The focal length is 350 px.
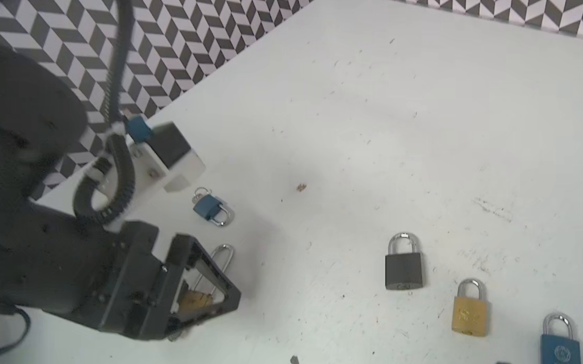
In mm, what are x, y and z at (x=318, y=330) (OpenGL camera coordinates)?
(26, -120, -296)

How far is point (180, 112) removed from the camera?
1.982 ft

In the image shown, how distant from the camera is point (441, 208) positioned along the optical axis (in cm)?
32.1

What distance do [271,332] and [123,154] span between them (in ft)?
0.583

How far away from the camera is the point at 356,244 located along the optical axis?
332 mm

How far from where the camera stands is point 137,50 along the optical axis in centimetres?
62.4

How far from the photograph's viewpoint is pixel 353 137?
16.83 inches

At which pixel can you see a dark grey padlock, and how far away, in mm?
(403,267), 289 mm

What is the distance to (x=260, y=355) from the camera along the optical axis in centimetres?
30.3

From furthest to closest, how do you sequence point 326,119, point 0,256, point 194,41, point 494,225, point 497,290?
1. point 194,41
2. point 326,119
3. point 494,225
4. point 497,290
5. point 0,256

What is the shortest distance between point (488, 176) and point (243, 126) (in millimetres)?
334

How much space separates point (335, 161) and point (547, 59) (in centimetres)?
29.3

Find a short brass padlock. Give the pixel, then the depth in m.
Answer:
(470, 311), 0.247 m

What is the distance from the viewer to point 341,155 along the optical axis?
1.362 feet

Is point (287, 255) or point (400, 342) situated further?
point (287, 255)

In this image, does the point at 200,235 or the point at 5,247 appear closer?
the point at 5,247

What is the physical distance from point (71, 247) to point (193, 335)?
146mm

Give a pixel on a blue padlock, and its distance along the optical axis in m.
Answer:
[561, 352], 0.207 m

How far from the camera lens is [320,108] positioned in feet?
1.592

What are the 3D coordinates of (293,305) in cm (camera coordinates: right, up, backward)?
(0.5, -10.7, -32.0)
